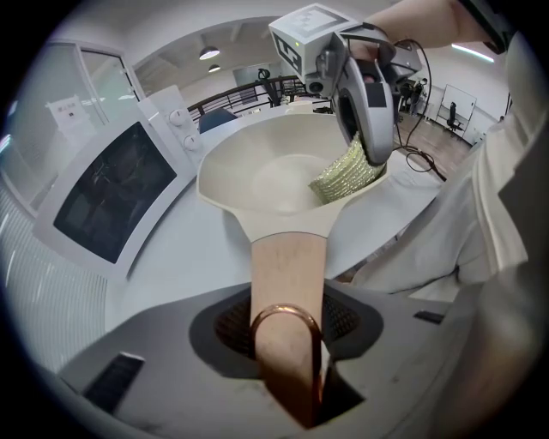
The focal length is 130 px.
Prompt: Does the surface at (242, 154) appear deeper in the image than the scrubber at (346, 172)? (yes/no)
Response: Yes.

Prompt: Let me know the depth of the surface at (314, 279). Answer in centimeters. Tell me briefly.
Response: Approximately 8.2 centimeters.

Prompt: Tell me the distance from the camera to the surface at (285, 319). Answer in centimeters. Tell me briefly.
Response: Maybe 6.8 centimeters.

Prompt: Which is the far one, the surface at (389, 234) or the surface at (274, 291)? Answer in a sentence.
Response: That would be the surface at (389, 234).

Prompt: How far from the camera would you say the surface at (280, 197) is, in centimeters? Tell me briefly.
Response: Around 23.3 centimeters.

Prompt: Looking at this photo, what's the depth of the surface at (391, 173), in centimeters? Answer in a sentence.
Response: It's roughly 24.5 centimeters from the lens.

